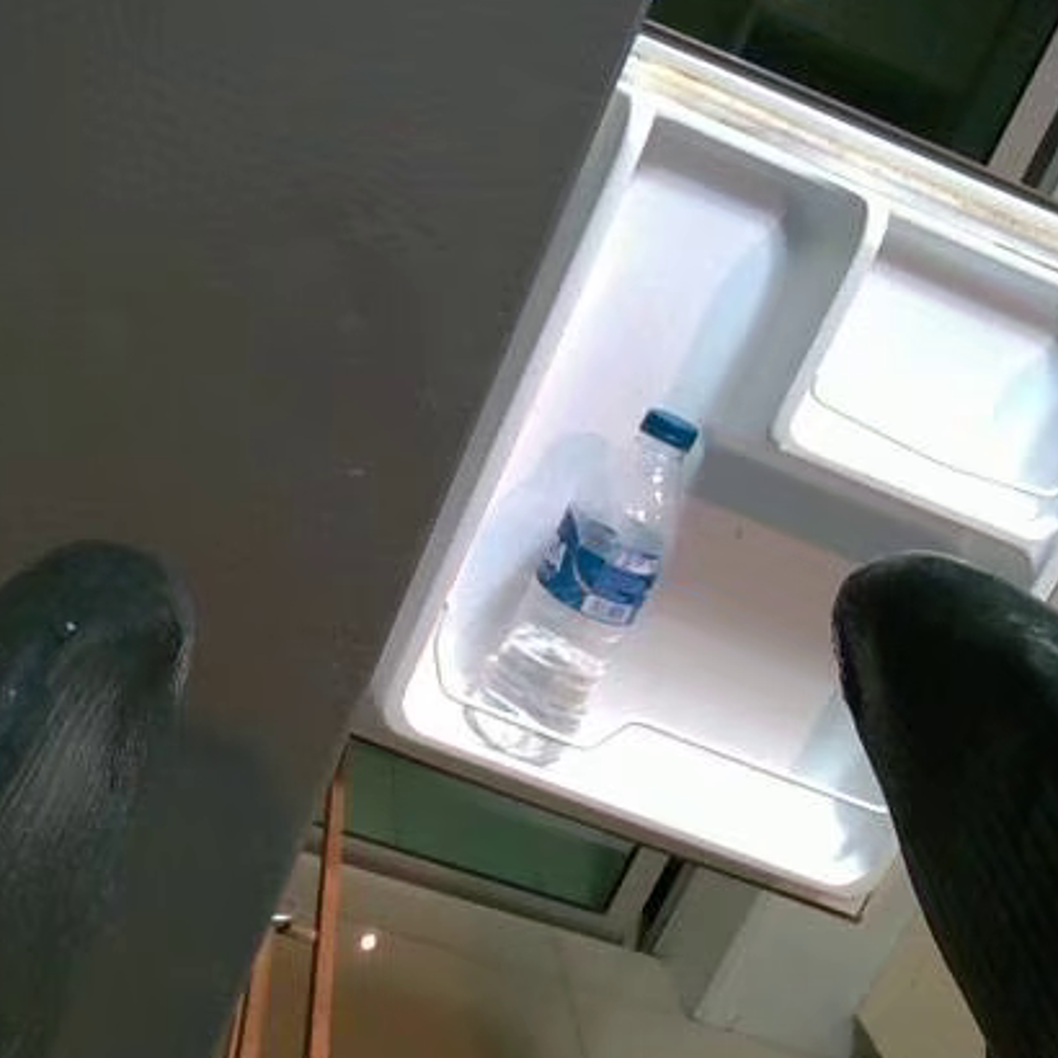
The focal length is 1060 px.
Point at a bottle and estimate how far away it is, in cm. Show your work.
Position in the image: (602, 563)
Opposite edges: (505, 748), (674, 417)
Apparent size = √((674 − 505)² + (748 − 417)²) = 372 px
Actual size ≈ 21.5 cm
Distance = focal length × actual size / apparent size = 1060 × 21.5 / 372 = 61.3 cm
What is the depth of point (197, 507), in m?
0.236
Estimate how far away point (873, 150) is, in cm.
54.2
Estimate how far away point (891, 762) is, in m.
0.093
